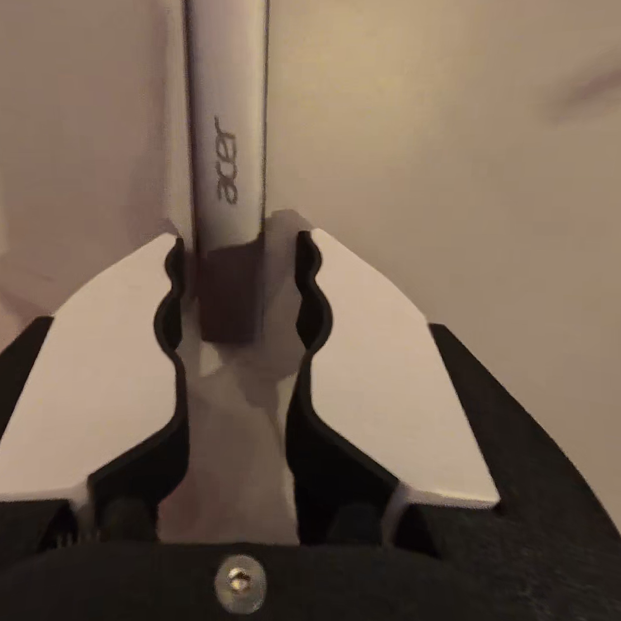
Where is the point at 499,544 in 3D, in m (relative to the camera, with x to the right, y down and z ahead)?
(0.022, 0.029, 0.064)

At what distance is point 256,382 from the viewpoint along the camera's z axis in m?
0.172

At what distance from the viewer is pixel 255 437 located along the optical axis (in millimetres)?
186

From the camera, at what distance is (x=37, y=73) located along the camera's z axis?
108mm

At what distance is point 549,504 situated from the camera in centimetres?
7.0

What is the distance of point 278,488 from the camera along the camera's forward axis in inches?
7.97

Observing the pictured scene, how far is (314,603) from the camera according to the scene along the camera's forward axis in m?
0.052

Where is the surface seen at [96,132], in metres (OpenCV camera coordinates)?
(-0.063, -0.052, 0.118)

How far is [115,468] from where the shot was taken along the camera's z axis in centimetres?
6.4

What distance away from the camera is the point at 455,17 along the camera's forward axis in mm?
122

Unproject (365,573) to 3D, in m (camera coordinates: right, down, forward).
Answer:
(0.005, 0.029, 0.055)

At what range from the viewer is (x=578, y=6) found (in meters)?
0.127
